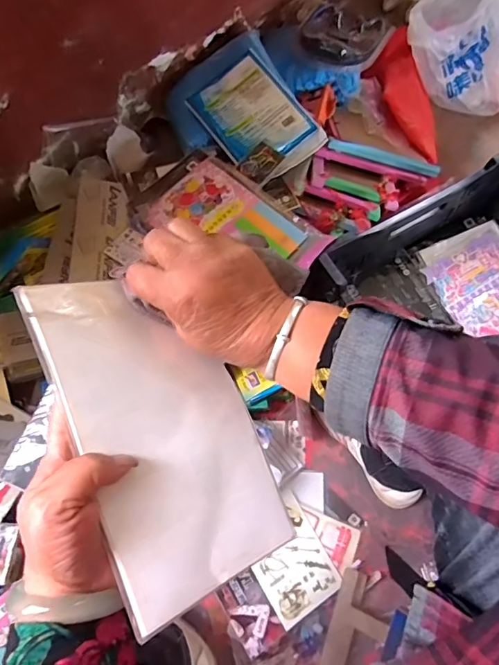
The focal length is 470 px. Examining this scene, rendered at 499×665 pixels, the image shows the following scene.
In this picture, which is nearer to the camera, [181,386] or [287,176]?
[181,386]

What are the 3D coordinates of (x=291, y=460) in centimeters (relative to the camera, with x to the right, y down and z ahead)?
(6.8, 20.7, 76.0)

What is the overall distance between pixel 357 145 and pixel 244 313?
63.8 centimetres

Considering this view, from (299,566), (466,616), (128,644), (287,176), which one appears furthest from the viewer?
(287,176)

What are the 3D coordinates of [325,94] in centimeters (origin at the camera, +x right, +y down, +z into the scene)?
(14.3, -44.8, 88.5)

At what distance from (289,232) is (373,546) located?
0.503 meters

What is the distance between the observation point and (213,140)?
813 millimetres

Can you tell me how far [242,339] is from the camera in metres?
0.315

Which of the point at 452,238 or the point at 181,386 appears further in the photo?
the point at 452,238

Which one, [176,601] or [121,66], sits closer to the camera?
[176,601]

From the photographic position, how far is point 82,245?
71.3cm

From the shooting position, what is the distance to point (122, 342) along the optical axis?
12.59 inches

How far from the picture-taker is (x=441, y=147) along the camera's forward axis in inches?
39.90

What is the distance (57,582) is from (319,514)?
1.787ft

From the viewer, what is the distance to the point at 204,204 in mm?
755

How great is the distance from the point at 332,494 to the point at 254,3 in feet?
3.023

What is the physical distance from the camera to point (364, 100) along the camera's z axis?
93.8cm

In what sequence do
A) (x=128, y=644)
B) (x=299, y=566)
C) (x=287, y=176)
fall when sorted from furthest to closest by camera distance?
(x=287, y=176) → (x=299, y=566) → (x=128, y=644)

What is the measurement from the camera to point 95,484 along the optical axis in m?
0.270

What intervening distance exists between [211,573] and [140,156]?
0.724 m

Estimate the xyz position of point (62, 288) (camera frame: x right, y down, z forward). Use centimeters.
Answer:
(-12.6, -2.9, 31.5)

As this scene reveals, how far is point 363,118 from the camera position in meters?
0.890

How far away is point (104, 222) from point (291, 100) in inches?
14.81
